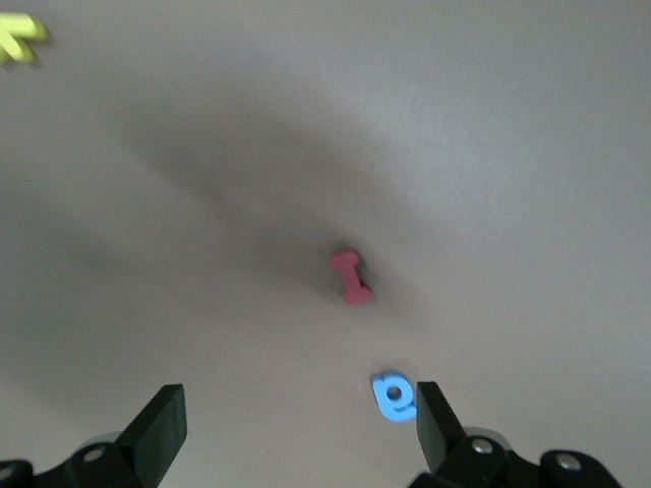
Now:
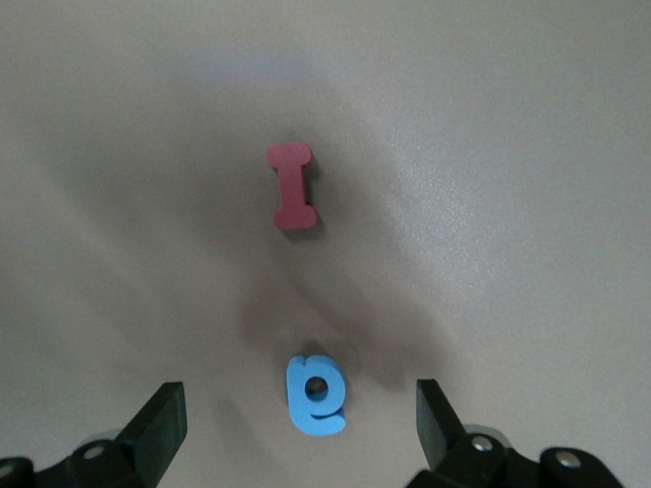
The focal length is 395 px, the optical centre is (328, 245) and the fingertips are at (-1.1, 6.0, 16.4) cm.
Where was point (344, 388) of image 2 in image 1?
[411, 390]
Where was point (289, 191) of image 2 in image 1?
[349, 283]
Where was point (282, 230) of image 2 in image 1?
[350, 305]
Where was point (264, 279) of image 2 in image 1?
[346, 332]
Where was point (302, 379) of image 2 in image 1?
[384, 389]
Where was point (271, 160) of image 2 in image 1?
[333, 268]
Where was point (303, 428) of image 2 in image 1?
[388, 417]
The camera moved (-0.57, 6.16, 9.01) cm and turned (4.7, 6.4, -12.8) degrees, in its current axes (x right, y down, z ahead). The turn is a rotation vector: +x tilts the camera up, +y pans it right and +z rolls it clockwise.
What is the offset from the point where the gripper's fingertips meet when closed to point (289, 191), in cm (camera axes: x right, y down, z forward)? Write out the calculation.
Match in image 1: (349, 283)
Lens distortion: small
Without the rotation = (349, 283) rotated by (-4.7, -6.4, 12.8) degrees = (292, 315)
Shift in y = 315 - 191 = 124 px
Pixels from centre = 315 - 245 = 70 px
Depth = (focal length * move down - pixels from centre * move ahead) / shift = (395 * 6.16 - 70 * 9.01) / 124 = (2433.2 - 630.7) / 124 = 1802.5 / 124 = 14.5 cm
Right of the camera = (x - centre x) * depth / focal length = (289 - 328) * 14.5 / 395 = -1.4 cm
Down from the camera = (y - centre y) * depth / focal length = (191 - 245) * 14.5 / 395 = -2.0 cm
Offset = (right, down, depth) - fingertips = (-1.4, -2.0, 14.5) - (-1.1, 6.0, 16.4) = (-0.3, -8.0, -1.9) cm
Would the fingertips close on that exact spot? no
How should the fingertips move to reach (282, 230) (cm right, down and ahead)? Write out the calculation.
Match in image 1: (350, 305)
Lens distortion: small
Without the rotation = (350, 305) rotated by (-4.7, -6.4, 12.8) degrees = (288, 337)
Shift in y = 337 - 230 = 107 px
Pixels from centre = 337 - 245 = 92 px
Depth = (focal length * move down - pixels from centre * move ahead) / shift = (395 * 6.16 - 92 * 9.01) / 107 = (2433.2 - 828.92) / 107 = 1604.28 / 107 = 15.0 cm
Right of the camera = (x - centre x) * depth / focal length = (282 - 328) * 15.0 / 395 = -1.7 cm
Down from the camera = (y - centre y) * depth / focal length = (230 - 245) * 15.0 / 395 = -0.6 cm
Offset = (right, down, depth) - fingertips = (-1.7, -0.6, 15.0) - (-1.1, 6.0, 16.4) = (-0.6, -6.6, -1.4) cm
Would the fingertips close on that exact spot? no
